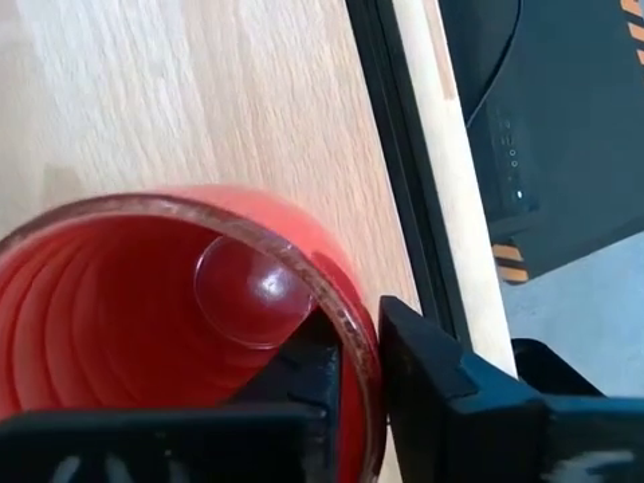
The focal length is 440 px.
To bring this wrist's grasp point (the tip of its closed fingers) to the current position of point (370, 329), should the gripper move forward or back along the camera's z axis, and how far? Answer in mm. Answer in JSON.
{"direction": "back", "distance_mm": 19}

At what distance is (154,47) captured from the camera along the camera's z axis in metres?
0.172

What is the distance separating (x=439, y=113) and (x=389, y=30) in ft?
0.143

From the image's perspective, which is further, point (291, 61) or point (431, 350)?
point (291, 61)

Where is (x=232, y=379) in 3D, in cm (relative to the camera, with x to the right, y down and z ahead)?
(-3.1, 4.8, 15.0)

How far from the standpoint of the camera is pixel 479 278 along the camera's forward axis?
0.218 m

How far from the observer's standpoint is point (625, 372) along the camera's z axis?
1074 mm

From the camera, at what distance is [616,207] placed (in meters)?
1.020

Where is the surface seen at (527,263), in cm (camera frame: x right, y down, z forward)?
(49.5, 5.3, 104.8)

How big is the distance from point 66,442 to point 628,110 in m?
1.237

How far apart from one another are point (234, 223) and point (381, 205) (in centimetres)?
11.1

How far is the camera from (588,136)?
0.995m

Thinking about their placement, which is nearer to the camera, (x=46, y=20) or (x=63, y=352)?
(x=63, y=352)

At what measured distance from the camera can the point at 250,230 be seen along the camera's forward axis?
7.8 centimetres

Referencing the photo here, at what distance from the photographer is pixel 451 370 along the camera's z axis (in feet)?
0.225

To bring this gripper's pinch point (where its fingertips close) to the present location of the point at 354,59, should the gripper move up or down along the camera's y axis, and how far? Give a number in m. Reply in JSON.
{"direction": "up", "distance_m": 0.090}

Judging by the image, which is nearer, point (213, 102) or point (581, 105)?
point (213, 102)

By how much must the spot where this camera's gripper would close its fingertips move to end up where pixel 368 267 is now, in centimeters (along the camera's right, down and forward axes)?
(1.0, -0.8, 7.5)

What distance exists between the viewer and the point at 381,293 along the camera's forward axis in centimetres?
18.6

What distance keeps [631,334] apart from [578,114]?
550 mm

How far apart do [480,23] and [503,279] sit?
0.670 m

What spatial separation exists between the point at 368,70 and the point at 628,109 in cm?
107.6

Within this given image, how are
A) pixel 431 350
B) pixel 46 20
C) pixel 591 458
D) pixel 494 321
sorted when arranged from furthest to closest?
1. pixel 494 321
2. pixel 46 20
3. pixel 431 350
4. pixel 591 458

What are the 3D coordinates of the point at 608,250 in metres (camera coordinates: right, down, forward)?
(0.686, 0.021, 1.040)

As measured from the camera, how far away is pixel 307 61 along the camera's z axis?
172 millimetres

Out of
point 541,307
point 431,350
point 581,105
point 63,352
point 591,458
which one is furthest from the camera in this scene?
point 541,307

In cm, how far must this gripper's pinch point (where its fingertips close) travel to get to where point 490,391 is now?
4.9
